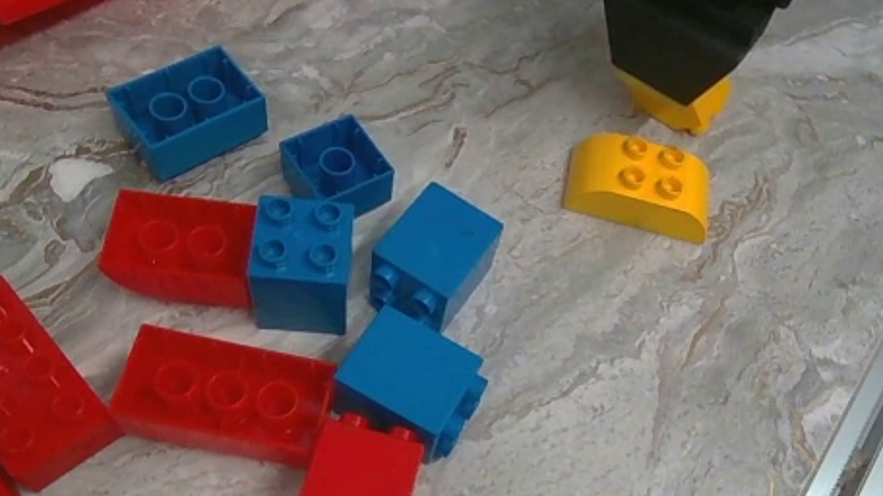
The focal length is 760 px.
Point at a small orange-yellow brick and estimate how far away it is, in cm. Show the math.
Position in the image: (639, 183)
Edge pixels: (570, 164), (707, 201)
Apparent size = sqrt((707 - 570)^2 + (201 - 164)^2) = 142 px
Actual size: about 6.0 cm
Distance from the camera = focal length * actual size / apparent size = 760 * 6.0 / 142 = 32.1 cm
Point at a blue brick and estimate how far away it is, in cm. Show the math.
Position in the image: (196, 109)
Edge pixels: (129, 138), (251, 83)
Apparent size = sqrt((251 - 129)^2 + (138 - 83)^2) = 134 px
Actual size: about 5.0 cm
Distance from the camera = focal length * actual size / apparent size = 760 * 5.0 / 134 = 28.4 cm
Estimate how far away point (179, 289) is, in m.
0.262
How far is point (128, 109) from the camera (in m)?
0.283
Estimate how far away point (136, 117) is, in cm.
28.4
